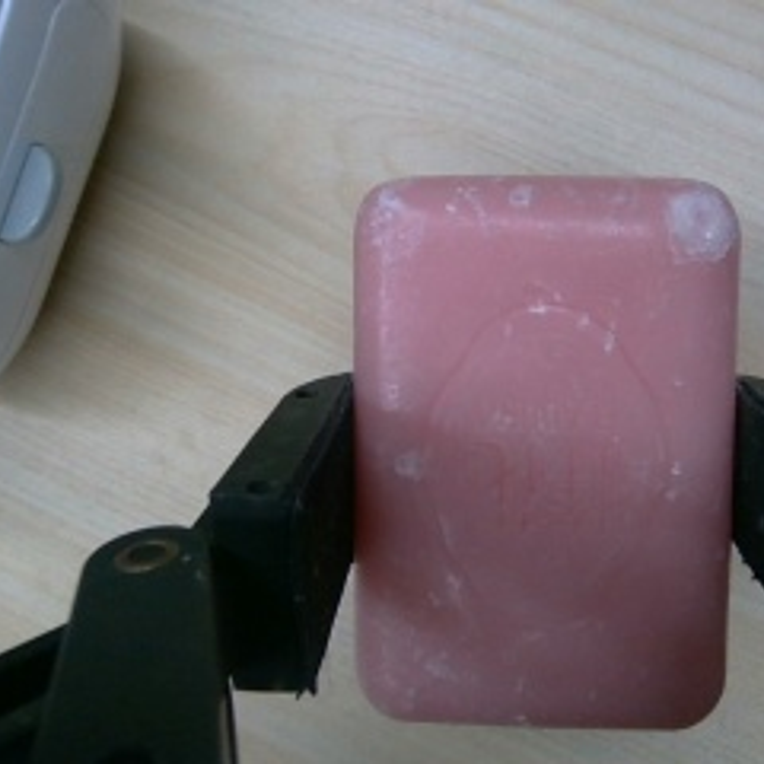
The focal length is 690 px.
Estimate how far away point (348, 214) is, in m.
0.175
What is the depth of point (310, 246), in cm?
17.6
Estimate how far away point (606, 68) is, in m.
0.170
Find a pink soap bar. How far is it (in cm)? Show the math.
Location: (545, 284)
Edges: (359, 447), (731, 456)
Size in pixels = √((731 − 359)² + (456 − 447)²) = 372 px
Actual size ≈ 4.7 cm
Distance = focal length × actual size ÷ size in pixels = 690 × 4.7 ÷ 372 = 8.7 cm
